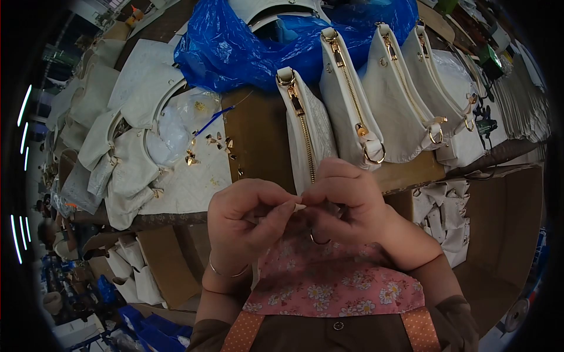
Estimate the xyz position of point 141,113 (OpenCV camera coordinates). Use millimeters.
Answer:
(-398, -184, 363)

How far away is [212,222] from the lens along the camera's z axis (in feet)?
0.48

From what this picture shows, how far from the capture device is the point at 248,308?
0.600 ft

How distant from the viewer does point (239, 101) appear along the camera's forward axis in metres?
0.37

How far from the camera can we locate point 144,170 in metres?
0.35

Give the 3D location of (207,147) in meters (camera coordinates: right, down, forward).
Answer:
(-0.177, -0.074, 0.387)

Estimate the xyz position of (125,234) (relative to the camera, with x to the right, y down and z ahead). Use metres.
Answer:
(-0.926, 0.321, 0.712)

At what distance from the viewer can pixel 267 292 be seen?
215 millimetres

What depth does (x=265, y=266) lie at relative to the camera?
390 mm

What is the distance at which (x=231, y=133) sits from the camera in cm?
37.7

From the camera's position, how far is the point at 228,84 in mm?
329

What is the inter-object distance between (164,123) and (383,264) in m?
0.59

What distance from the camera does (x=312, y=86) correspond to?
12.06 inches

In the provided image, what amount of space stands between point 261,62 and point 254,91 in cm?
10.1
